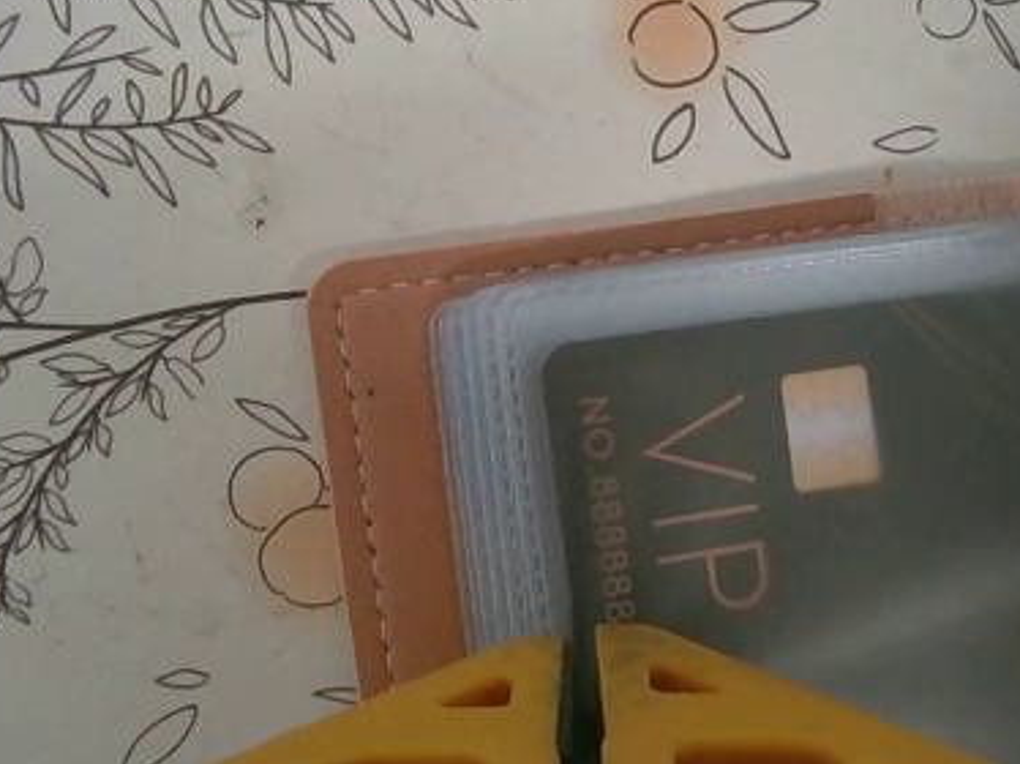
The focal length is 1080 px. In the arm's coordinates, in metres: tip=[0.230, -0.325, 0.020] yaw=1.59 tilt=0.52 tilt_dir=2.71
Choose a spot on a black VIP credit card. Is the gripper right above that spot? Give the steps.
Black VIP credit card: at (775, 478)
Where the gripper would land: (550, 641)
Offset right in the image: about 0.021 m
Offset up in the image: about 0.016 m
Image right, in the arm's axes = (cos(yaw), sin(yaw)) = (cos(1.59), sin(1.59)) = (-0.019, 1.000)
Image up, in the arm's axes = (-sin(yaw), cos(yaw)) = (-1.000, -0.019)
Move = offset right * image right + offset up * image up = 0.021 * (-0.019, 1.000) + 0.016 * (-1.000, -0.019) = (-0.016, 0.021) m
Goal = tip + move = (0.230, -0.325) + (-0.016, 0.021) = (0.214, -0.304) m
Distance to move = sqrt((-0.016)^2 + 0.021^2) = 0.026 m
Lined up (within 0.02 m)? 0.026 >= 0.02, so no
